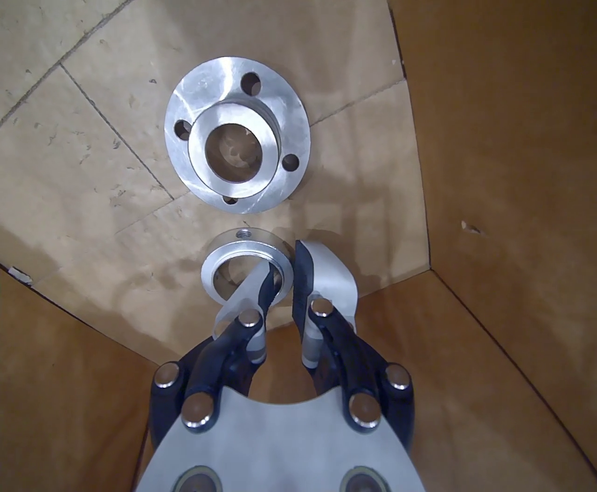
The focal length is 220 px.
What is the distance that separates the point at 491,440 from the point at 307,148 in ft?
0.459

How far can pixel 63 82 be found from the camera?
2.83 inches

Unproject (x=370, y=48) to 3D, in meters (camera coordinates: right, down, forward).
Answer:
(0.028, -0.072, 0.077)

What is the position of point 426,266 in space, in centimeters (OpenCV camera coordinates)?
(8.8, 1.4, 14.8)

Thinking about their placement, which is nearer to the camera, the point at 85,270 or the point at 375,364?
the point at 375,364

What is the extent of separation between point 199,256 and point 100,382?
0.354ft

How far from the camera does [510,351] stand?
0.308ft

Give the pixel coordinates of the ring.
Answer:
[242, 249]

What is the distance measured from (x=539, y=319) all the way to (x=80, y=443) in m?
0.220

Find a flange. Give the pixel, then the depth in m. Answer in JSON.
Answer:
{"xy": [187, 98], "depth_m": 0.077}

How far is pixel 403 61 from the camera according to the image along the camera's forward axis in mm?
79

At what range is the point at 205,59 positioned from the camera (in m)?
0.074

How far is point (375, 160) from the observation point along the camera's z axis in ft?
0.336

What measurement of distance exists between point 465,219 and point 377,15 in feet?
0.269

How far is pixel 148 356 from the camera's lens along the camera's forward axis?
0.172 m

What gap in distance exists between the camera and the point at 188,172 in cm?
9.0

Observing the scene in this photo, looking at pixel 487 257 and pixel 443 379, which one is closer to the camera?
pixel 487 257

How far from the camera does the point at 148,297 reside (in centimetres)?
13.8

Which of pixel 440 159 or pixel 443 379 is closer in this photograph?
pixel 440 159
